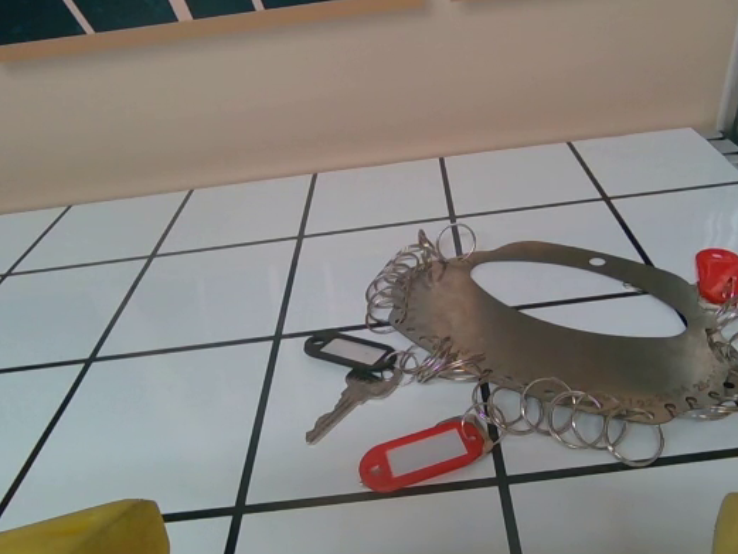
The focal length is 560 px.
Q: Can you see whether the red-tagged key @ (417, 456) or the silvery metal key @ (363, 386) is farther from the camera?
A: The silvery metal key is the more distant one.
